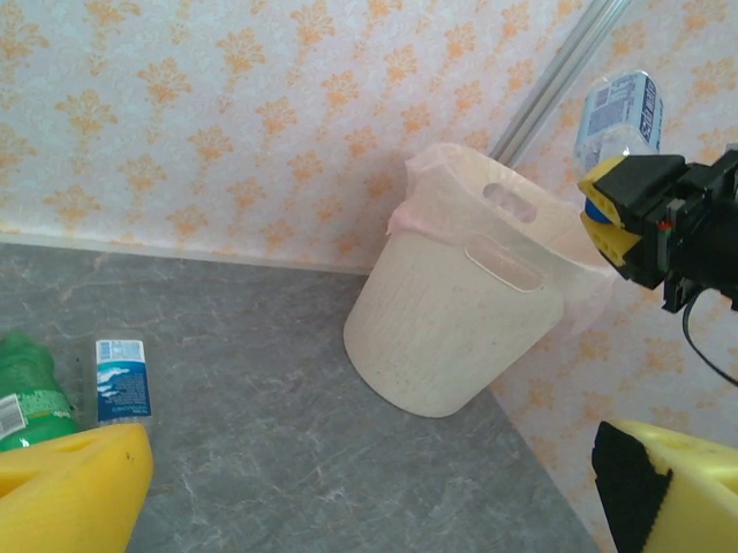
Q1. How far does the hand have to reach forward to get level with the green bottle in millimeters?
A1. 193 millimeters

Q2. Should the hand be moved left or right to match up with the green bottle?
A2. left

